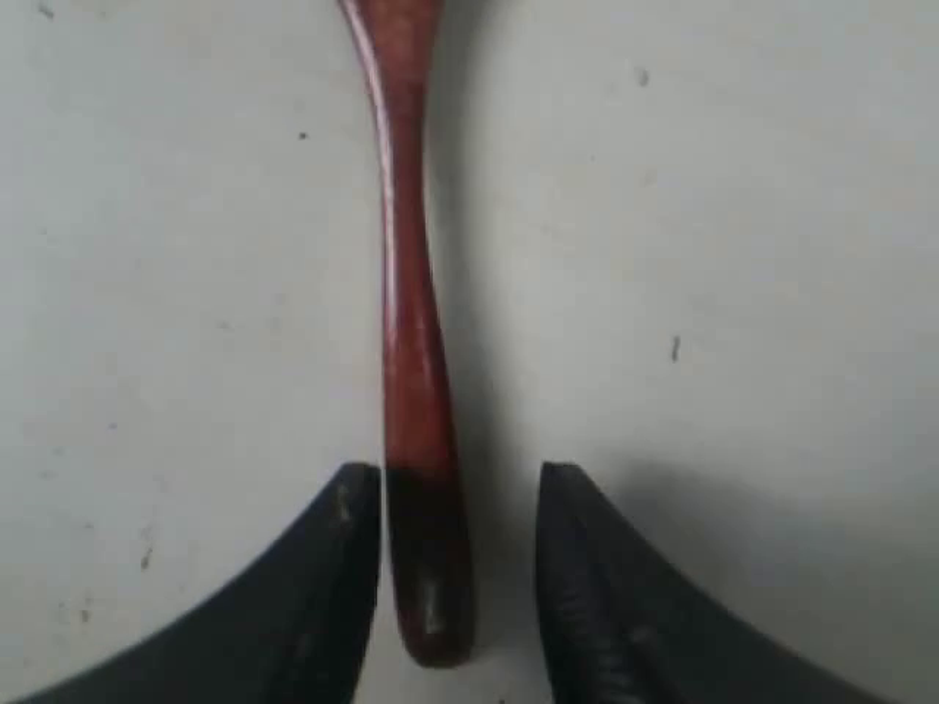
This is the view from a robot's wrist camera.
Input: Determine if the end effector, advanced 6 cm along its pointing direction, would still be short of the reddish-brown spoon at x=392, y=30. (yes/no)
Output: no
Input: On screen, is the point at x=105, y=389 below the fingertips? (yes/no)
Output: no
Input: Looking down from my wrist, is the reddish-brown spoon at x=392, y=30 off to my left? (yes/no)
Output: yes
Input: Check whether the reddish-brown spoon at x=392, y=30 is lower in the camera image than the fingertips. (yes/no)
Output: no
